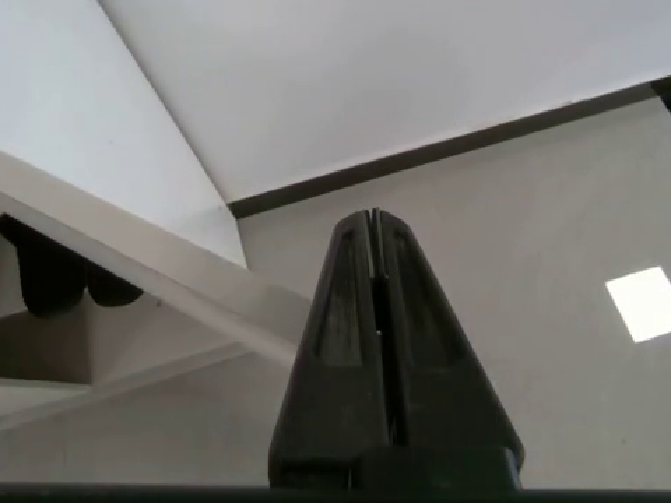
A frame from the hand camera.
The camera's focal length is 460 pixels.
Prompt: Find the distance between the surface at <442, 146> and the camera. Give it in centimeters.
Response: 94

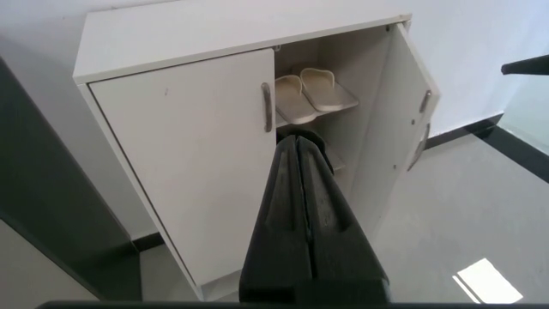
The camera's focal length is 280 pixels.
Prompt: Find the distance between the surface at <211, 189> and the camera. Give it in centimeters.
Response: 60

